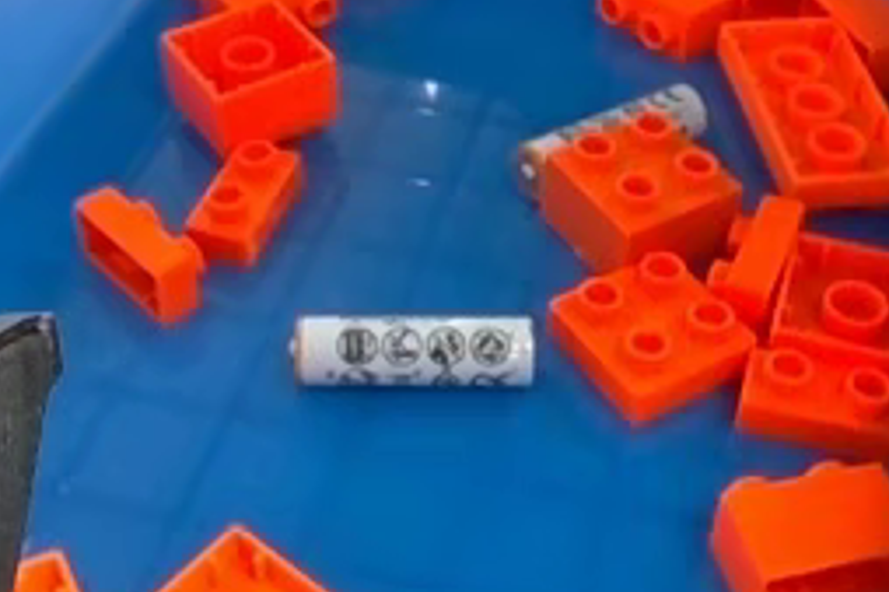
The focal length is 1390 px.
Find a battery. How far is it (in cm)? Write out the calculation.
Location: (330, 348)
Opposite edges: (292, 352), (533, 352)
Apparent span = 533 - 292 = 241 px
True span ~ 4.5 cm
Distance from the camera = focal length * true span / apparent span = 1390 * 4.5 / 241 = 26.0 cm
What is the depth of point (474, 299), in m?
0.284
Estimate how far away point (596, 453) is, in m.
0.255
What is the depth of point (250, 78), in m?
0.309
